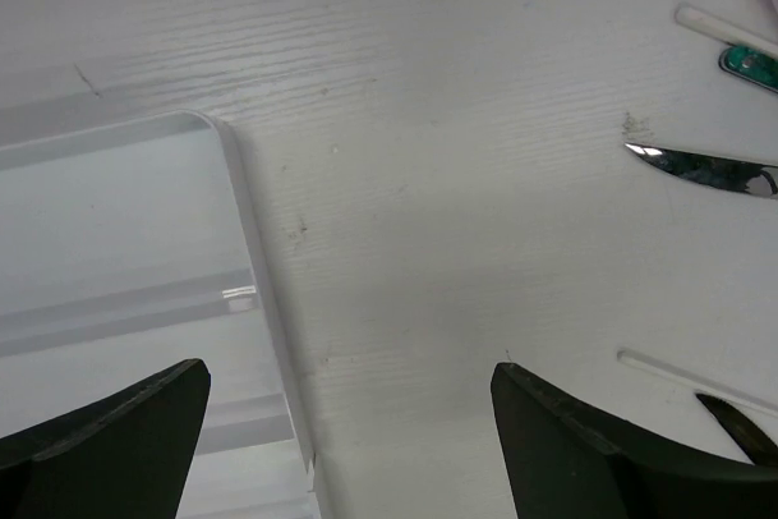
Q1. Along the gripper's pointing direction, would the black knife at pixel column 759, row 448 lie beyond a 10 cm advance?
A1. no

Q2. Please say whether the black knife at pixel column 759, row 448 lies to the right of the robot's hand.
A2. yes

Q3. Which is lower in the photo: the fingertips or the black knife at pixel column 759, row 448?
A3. the black knife at pixel column 759, row 448

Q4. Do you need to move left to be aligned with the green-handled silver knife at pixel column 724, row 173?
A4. no

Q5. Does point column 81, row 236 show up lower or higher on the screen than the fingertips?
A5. higher

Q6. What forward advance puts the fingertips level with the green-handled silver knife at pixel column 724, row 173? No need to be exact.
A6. about 0.16 m

